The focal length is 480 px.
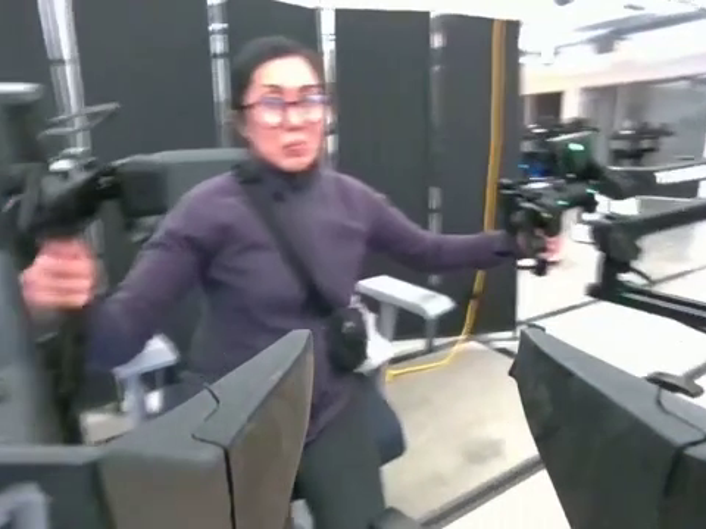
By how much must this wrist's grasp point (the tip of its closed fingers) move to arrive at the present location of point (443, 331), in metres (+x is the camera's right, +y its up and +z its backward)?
(0.444, -0.318, -2.275)

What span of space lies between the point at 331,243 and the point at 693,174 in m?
0.619

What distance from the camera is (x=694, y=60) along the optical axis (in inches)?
139.17

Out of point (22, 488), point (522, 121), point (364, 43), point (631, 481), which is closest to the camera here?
point (22, 488)

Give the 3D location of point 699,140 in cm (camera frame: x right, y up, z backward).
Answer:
(270.1, 97.0, -359.3)

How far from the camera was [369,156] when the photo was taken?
2129mm

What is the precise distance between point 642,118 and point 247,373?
179.97 inches

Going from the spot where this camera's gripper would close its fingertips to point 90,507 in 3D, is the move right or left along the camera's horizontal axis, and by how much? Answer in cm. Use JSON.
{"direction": "left", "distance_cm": 3.4}

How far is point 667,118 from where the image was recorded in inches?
146.00

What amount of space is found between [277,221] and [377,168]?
1.397 metres

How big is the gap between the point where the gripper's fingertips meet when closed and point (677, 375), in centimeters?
60.7

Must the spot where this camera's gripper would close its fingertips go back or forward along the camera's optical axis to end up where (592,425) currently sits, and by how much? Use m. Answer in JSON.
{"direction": "back", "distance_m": 0.035}

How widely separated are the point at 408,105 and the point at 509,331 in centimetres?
127.0

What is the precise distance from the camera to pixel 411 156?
2191 millimetres

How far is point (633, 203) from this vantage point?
0.795m

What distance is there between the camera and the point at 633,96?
3.792 m

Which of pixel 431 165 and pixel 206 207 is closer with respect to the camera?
pixel 206 207

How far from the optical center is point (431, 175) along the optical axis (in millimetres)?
2240

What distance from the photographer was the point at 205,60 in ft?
5.790

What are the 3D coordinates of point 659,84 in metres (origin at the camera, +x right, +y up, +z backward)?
(2.441, 1.435, -3.680)

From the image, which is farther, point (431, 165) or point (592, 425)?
point (431, 165)

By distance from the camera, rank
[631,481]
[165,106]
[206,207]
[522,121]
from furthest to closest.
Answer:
[522,121] → [165,106] → [206,207] → [631,481]

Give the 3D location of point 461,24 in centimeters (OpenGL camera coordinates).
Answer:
(49.3, 109.6, -214.3)

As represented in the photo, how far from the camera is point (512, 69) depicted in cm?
224.1

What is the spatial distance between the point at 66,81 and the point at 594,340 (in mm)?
2533

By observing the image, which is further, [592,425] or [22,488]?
[592,425]

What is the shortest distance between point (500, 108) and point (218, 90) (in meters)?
1.301
